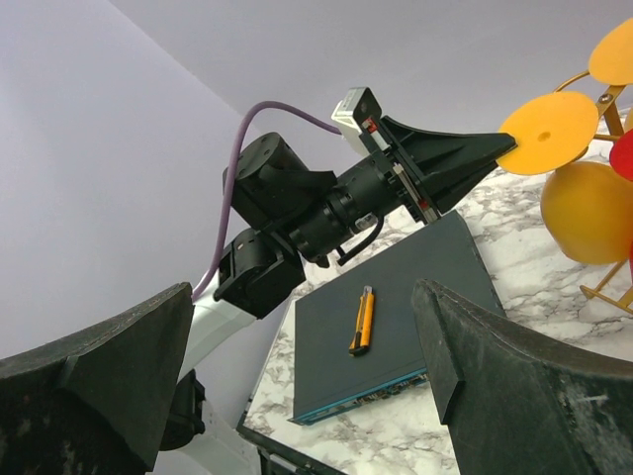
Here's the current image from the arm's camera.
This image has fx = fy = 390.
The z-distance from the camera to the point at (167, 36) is 90.8 cm.
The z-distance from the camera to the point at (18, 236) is 71.0 cm.
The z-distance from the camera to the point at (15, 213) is 71.1 cm.
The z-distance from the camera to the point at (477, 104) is 80.1 cm.
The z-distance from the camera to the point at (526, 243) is 67.2 cm.
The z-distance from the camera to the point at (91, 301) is 78.0 cm.
